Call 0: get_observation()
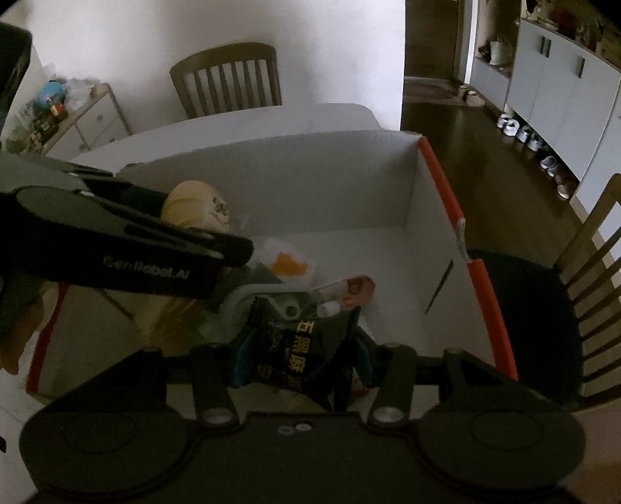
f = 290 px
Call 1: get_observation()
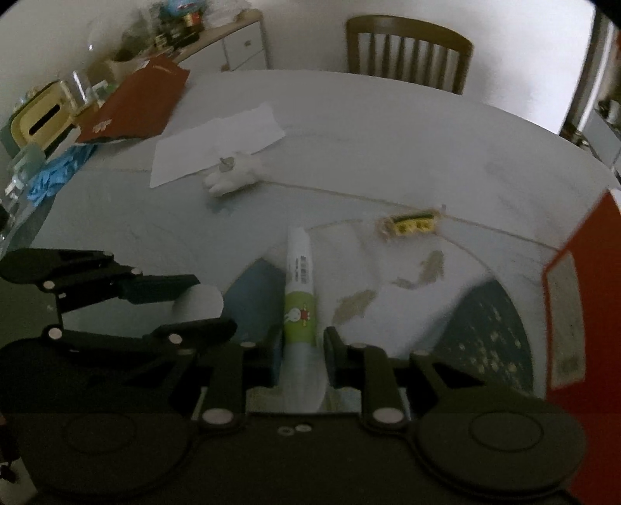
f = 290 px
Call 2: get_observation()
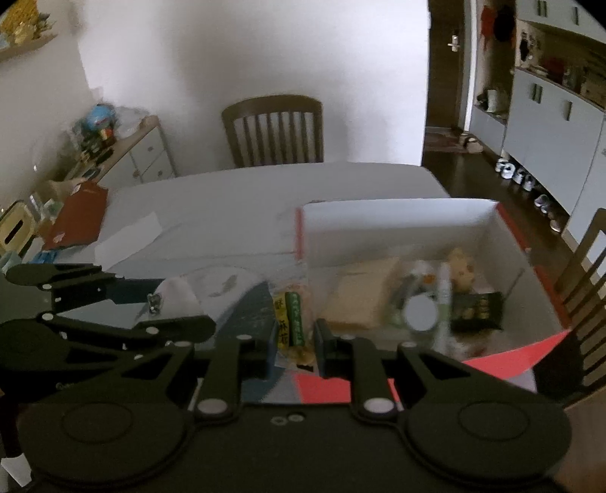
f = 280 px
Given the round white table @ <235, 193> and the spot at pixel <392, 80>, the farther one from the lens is the spot at pixel <392, 80>.
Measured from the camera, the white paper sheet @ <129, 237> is 0.526 m away.
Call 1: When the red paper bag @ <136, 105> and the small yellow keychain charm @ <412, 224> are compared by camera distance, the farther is the red paper bag.
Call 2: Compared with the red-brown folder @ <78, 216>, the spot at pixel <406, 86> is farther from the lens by 0.484 m.
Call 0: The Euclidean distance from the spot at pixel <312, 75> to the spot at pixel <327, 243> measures 1.045 m.
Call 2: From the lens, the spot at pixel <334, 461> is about 0.041 m away.
